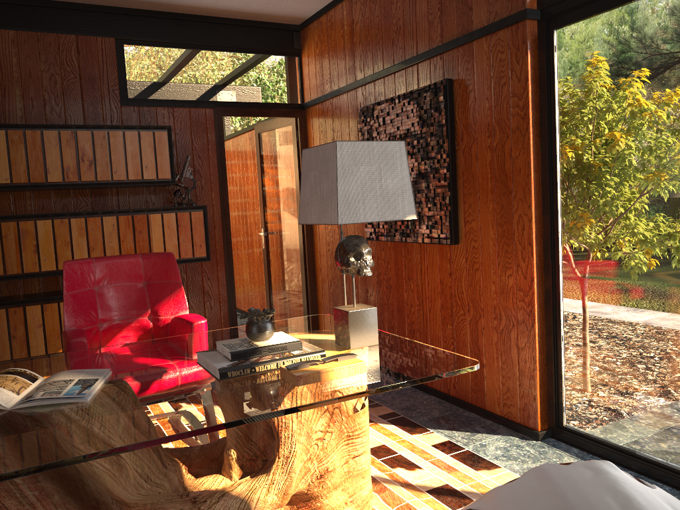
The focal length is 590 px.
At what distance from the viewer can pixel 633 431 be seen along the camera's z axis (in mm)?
2422

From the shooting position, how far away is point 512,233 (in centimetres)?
281

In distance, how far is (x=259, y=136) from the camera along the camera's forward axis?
5212 millimetres

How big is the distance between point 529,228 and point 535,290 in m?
0.29

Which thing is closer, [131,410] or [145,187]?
[131,410]

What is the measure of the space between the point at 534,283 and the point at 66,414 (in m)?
2.01

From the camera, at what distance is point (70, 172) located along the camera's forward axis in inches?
144

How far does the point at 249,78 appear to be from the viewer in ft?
14.8

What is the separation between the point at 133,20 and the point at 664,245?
3595 millimetres

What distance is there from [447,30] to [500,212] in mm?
1026

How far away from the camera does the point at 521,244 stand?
2769 mm

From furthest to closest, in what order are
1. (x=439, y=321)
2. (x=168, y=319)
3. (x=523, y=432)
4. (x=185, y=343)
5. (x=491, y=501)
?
1. (x=439, y=321)
2. (x=168, y=319)
3. (x=523, y=432)
4. (x=185, y=343)
5. (x=491, y=501)

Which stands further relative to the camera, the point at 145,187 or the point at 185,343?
the point at 145,187

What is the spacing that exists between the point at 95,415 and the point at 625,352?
2.01 meters

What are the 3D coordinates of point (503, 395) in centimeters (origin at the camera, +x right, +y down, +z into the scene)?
(83, 71, 297)

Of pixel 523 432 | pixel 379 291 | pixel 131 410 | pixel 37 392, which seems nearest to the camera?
pixel 131 410

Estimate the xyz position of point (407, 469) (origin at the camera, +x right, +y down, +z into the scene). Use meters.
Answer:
(0.29, 0.93, 2.55)

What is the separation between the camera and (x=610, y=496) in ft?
3.85

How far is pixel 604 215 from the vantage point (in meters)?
2.45

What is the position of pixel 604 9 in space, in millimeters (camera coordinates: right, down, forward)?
(1061, -983, 2360)

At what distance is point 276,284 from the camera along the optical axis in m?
5.24

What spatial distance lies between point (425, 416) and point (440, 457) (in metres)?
0.52
